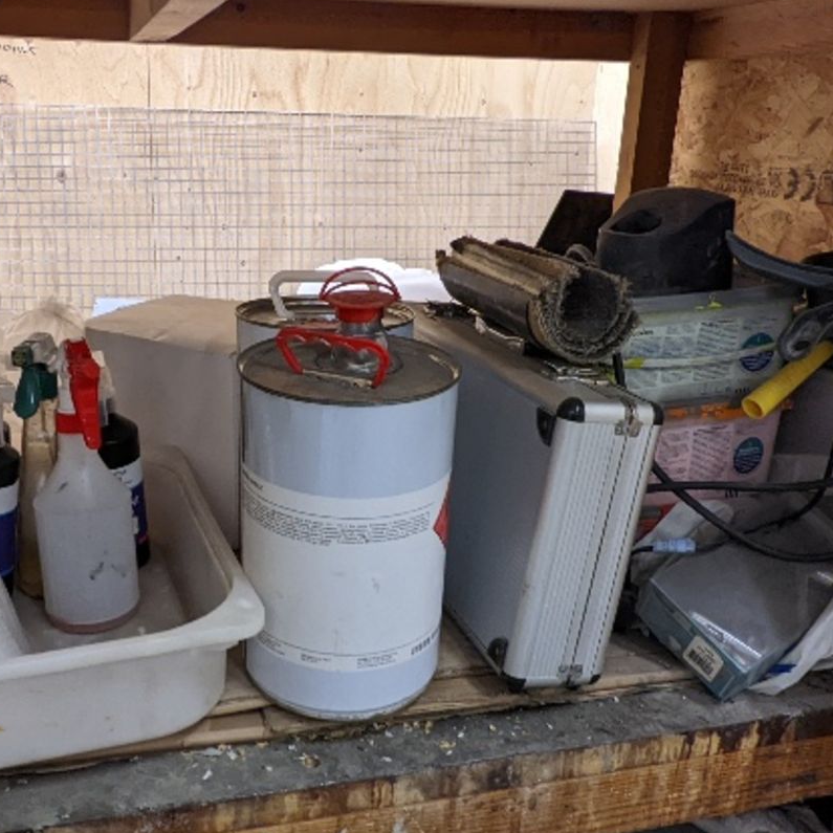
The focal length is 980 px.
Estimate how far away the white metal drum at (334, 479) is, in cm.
90.1
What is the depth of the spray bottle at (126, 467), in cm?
107.6
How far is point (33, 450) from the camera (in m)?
1.058
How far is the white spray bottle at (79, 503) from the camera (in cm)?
98.7
